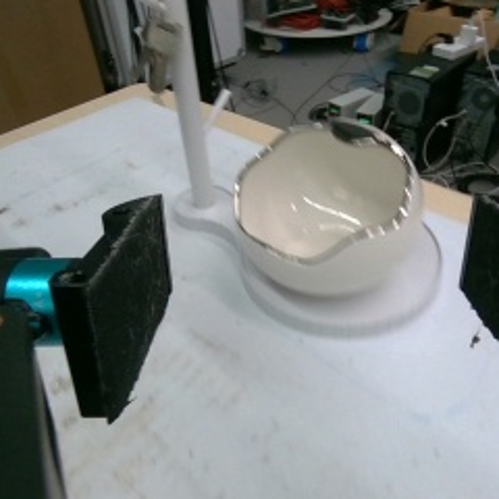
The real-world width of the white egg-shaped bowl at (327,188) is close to 12.7 cm.
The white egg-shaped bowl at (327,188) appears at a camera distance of 37.0 cm.
